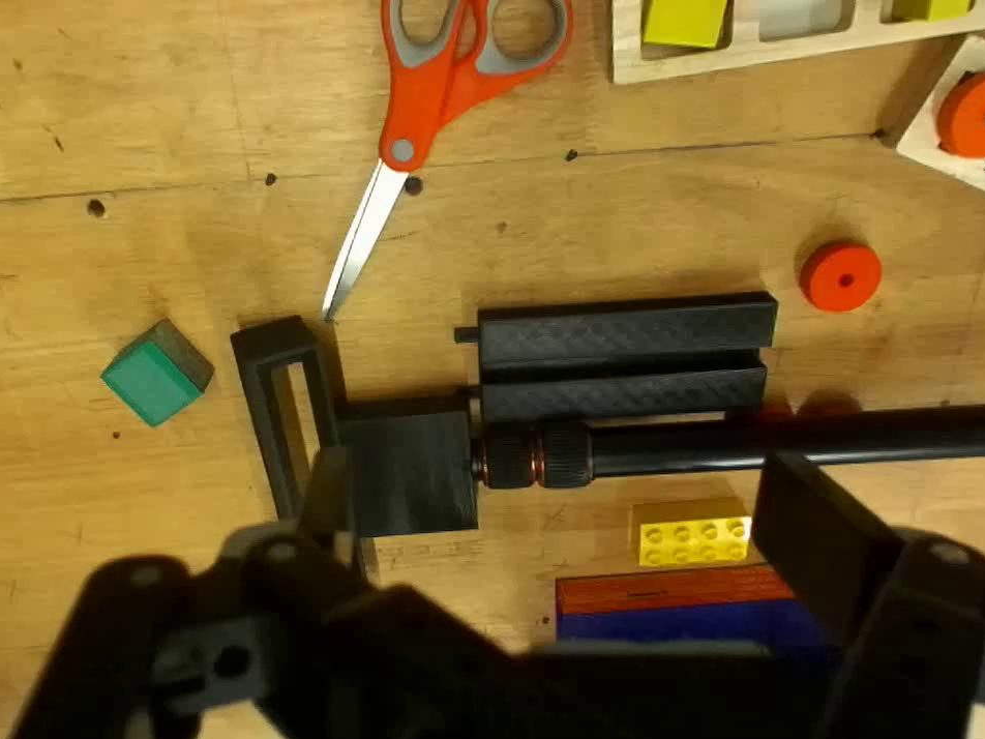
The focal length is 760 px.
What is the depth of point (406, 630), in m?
0.090
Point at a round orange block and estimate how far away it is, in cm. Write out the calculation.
Position in the image: (841, 276)
Endpoints: (824, 243), (857, 308)
Apparent size = sqrt((857 - 824)^2 + (308 - 243)^2) = 73 px
Real size ≈ 3.9 cm
Depth = focal length * real size / apparent size = 760 * 3.9 / 73 = 40.6 cm
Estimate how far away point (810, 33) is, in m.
0.339
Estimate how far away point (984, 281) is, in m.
0.393
